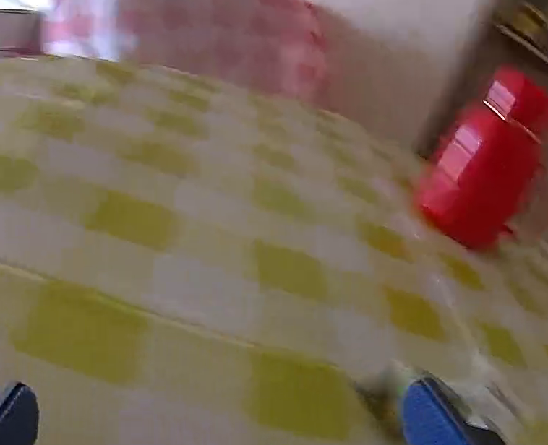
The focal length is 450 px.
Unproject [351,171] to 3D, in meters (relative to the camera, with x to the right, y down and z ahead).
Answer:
(0.105, -0.069, 0.593)

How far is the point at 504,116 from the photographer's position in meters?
0.502

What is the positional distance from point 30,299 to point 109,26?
0.890 meters

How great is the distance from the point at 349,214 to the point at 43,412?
36.5 cm

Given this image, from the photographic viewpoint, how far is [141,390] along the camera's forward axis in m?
0.181

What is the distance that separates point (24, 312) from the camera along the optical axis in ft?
0.609

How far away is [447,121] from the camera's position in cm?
115.8

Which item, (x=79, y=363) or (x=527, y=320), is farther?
(x=527, y=320)

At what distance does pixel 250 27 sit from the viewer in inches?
41.75

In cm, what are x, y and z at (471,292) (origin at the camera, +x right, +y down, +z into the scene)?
(21.0, 7.0, 43.4)

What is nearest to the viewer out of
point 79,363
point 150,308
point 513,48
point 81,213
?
point 79,363

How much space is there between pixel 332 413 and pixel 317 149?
0.441 meters

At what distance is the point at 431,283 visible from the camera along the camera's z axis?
1.339 feet

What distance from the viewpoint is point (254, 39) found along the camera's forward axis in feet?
3.512

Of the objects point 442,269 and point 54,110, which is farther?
point 442,269

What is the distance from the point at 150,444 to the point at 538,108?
0.562 meters

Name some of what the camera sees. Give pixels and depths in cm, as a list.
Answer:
- greenish scrap [386, 389]: 23.0 cm
- cloth [79, 255]: 23.8 cm

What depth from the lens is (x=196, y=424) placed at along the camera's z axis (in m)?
0.178
